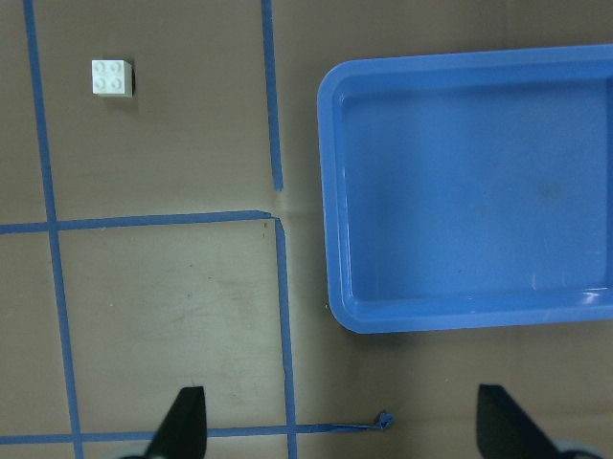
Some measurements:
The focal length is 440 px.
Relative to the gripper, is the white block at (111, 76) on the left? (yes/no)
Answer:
Yes.
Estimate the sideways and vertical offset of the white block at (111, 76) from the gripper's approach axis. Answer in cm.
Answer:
You'd move 20.4 cm left and 17.6 cm up.
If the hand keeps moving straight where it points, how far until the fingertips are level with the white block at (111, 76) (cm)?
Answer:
28.6 cm more.
